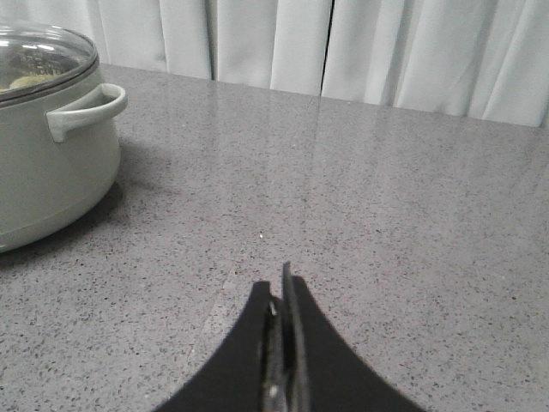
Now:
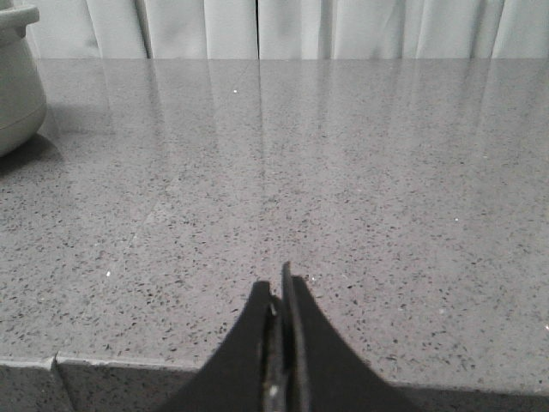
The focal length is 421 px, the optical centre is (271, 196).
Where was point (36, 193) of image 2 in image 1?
[106, 271]
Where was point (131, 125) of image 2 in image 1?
[194, 183]
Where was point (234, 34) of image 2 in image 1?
[300, 69]
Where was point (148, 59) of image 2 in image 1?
[213, 81]
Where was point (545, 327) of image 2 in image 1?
out of view
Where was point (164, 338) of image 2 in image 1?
out of view
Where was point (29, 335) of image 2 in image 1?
out of view
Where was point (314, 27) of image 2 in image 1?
[382, 74]
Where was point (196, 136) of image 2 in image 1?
[254, 209]
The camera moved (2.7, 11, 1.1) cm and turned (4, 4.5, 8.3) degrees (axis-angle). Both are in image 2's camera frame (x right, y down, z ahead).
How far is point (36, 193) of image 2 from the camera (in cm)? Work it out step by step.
Match in image 1: (106, 271)
Lens distortion: small
With the camera's turn undone = (106, 271) rotated by (-4, -4.5, -8.3) degrees = (79, 332)
Disparity in y = 332 - 193 = 139 px
Pixels from centre = 332 - 196 = 136 px
Depth = (focal length * move down - pixels from centre * move ahead) / disparity = (421 * 11 - 136 * 1.1) / 139 = (4631 - 149.6) / 139 = 4481.4 / 139 = 32.2 cm
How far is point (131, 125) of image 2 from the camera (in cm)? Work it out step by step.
Match in image 1: (194, 183)
Lens distortion: small
With the camera's turn undone = (194, 183) rotated by (-4, -4.5, -8.3) degrees = (160, 226)
Disparity in y = 226 - 125 = 101 px
Pixels from centre = 226 - 196 = 30 px
Depth = (focal length * move down - pixels from centre * move ahead) / disparity = (421 * 11 - 30 * 1.1) / 101 = (4631 - 33) / 101 = 4598 / 101 = 45.5 cm
